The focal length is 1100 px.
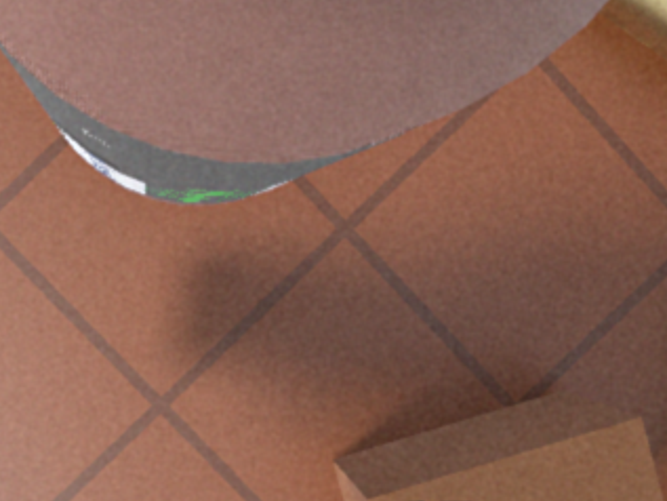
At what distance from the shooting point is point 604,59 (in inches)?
9.39

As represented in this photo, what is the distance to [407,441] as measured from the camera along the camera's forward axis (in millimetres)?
229

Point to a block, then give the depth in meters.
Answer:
(524, 485), 0.199 meters

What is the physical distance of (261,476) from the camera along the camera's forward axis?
8.93 inches

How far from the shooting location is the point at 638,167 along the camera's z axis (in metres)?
0.240
